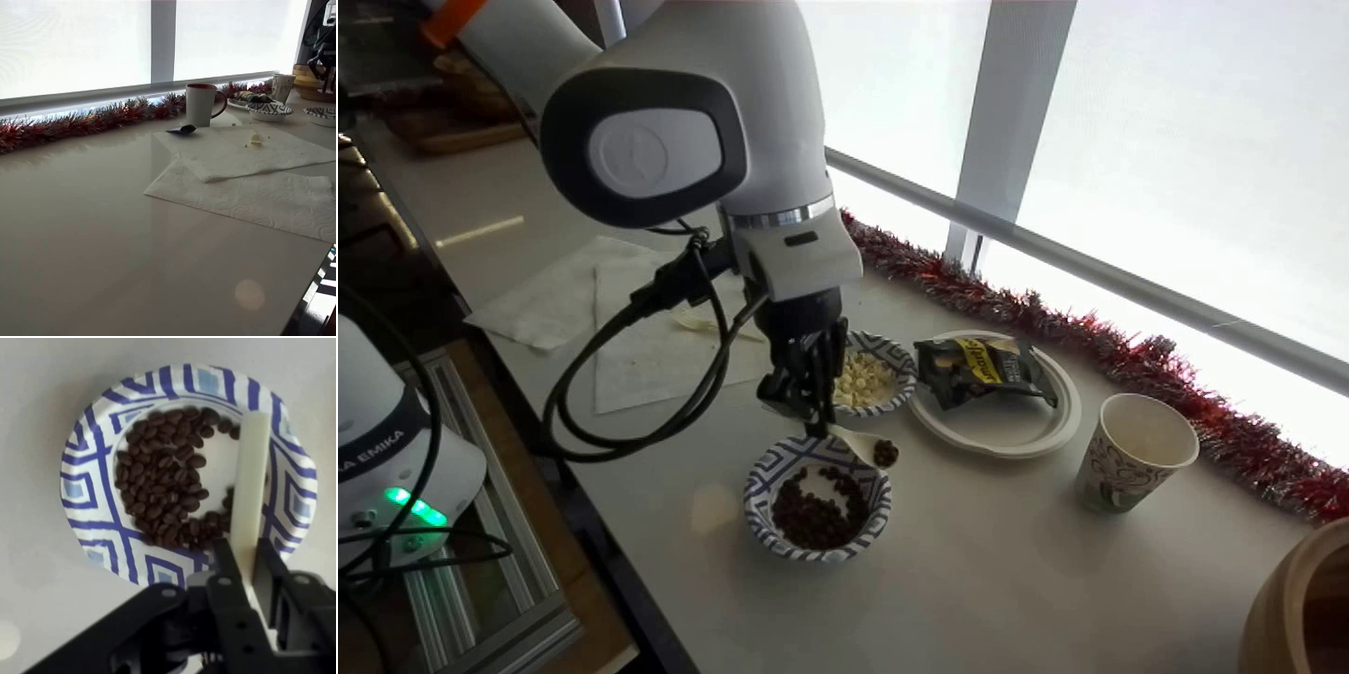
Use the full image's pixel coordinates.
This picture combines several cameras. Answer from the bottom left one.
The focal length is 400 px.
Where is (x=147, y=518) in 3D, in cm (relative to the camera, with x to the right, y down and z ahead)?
(-1.4, 0.9, 26.9)

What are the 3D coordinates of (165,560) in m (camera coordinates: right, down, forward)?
(-0.002, 0.037, 0.268)

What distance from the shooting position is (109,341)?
22.4 centimetres

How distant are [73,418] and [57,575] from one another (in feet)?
0.43

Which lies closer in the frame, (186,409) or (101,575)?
(186,409)

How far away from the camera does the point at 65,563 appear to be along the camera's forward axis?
1.012 ft

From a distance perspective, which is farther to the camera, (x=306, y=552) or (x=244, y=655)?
(x=306, y=552)

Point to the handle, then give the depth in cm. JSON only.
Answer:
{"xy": [251, 482], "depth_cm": 15.1}

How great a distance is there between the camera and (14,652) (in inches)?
14.50

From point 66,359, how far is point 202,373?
90mm

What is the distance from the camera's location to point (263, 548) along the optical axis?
0.509 ft

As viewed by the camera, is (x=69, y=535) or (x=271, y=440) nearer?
(x=271, y=440)

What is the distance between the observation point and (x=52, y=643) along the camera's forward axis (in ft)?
1.17

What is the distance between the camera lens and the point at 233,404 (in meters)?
0.20

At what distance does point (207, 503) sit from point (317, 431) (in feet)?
0.26

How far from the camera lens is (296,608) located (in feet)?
0.37

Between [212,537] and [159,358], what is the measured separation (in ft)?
0.39

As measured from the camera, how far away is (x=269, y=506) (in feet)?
0.81
